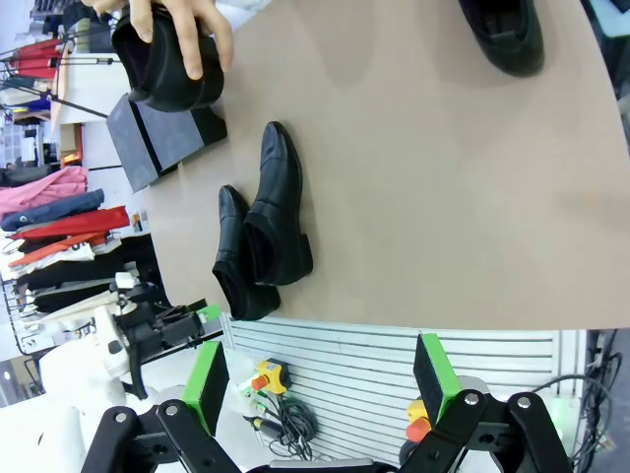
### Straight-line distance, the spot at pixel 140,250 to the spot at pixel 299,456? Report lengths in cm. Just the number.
170.2

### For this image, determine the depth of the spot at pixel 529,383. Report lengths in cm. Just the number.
51.1

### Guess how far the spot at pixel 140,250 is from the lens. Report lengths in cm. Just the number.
214.5

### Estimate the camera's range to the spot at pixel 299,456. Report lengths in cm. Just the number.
99.4

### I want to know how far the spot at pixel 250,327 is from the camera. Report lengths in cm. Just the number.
105.2

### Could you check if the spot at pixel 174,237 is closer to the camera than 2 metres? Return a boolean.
true

